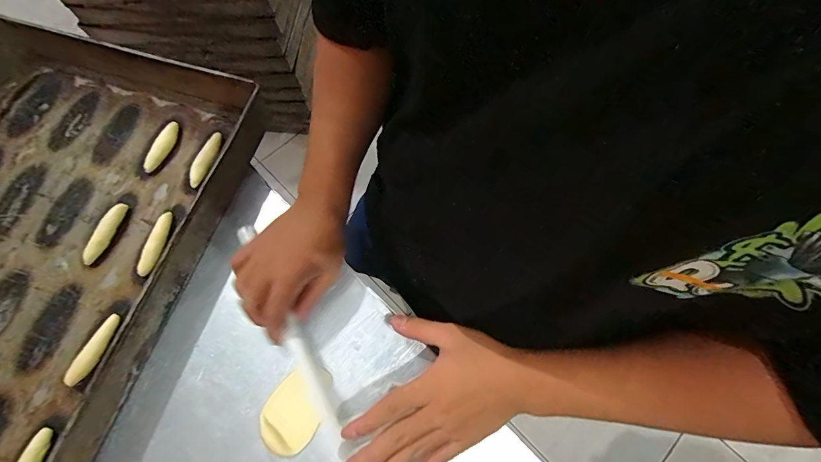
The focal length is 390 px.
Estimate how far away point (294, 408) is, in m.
0.363
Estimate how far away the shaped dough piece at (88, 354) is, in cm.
38.1
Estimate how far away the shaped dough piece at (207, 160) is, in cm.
45.8
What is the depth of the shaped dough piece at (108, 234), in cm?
42.5
